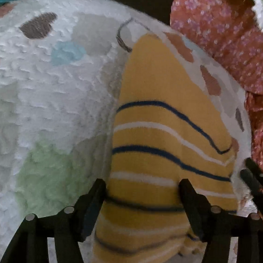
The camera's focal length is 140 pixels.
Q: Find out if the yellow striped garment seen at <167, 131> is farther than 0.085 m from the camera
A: yep
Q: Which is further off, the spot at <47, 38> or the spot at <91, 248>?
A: the spot at <47, 38>
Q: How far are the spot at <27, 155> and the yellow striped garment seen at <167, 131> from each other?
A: approx. 0.145 m
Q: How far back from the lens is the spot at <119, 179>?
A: approx. 0.106 m
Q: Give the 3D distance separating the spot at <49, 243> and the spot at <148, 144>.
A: approx. 0.150 m
